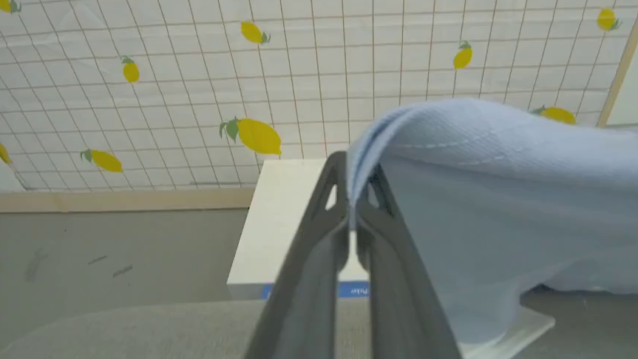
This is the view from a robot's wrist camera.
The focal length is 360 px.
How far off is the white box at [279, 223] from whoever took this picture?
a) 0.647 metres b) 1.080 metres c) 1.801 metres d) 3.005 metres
a
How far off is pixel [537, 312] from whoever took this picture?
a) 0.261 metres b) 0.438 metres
a
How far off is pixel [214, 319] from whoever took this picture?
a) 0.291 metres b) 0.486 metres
a
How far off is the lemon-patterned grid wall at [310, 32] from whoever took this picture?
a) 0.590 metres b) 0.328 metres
a
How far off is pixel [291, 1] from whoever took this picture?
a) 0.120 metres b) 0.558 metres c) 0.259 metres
b
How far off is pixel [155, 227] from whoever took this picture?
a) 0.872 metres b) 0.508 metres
a
